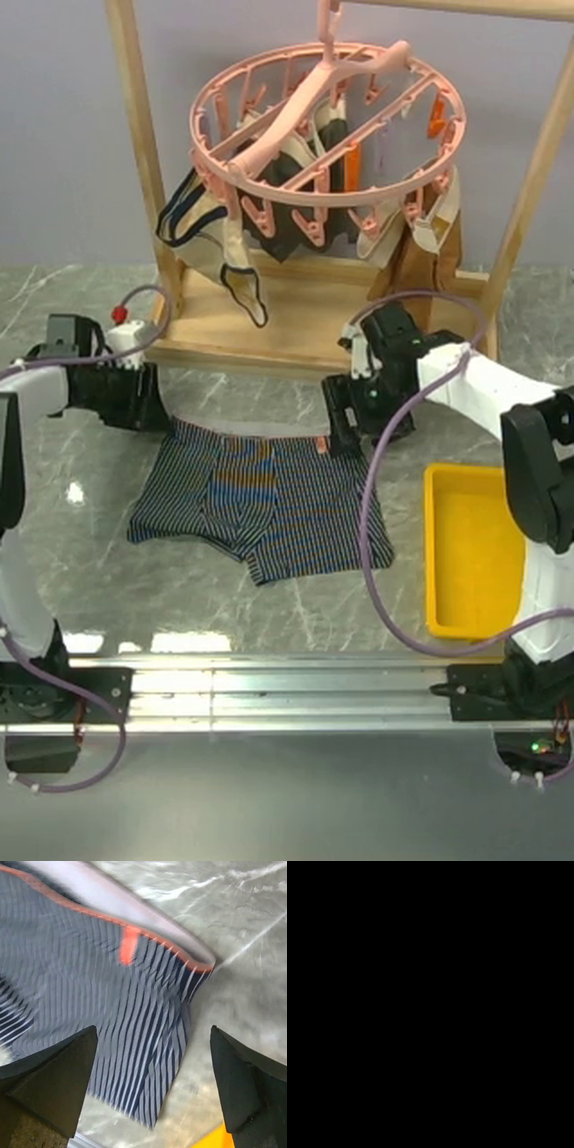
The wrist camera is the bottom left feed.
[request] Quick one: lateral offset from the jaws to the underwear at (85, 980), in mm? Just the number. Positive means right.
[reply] -65
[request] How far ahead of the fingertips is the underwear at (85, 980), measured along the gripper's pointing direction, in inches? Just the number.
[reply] 2.8
